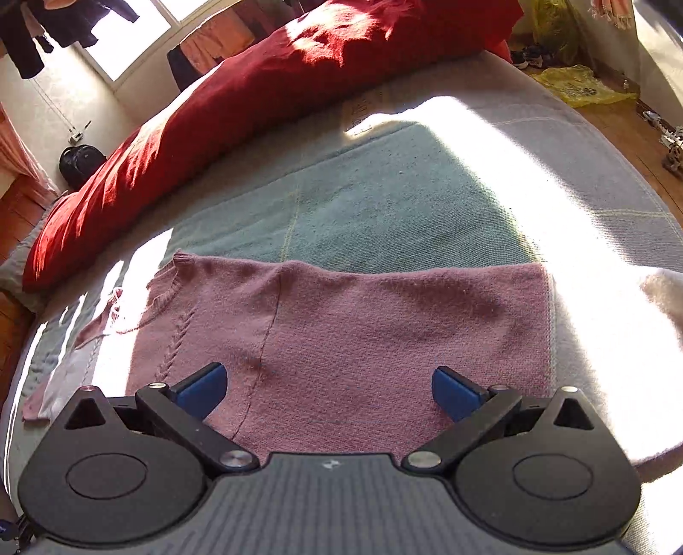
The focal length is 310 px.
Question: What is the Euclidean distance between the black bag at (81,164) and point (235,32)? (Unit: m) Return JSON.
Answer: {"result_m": 1.234}

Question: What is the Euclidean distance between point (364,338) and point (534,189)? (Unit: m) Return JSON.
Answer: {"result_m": 0.168}

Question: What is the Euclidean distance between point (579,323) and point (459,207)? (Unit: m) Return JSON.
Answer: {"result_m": 0.122}

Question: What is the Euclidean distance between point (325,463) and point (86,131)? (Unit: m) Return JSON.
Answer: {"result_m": 2.626}

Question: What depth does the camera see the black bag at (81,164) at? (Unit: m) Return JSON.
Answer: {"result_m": 1.414}

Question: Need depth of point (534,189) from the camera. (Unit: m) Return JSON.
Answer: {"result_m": 0.193}

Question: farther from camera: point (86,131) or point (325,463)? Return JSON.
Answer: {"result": "point (86,131)"}

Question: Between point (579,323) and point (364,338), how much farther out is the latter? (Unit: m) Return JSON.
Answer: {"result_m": 0.060}

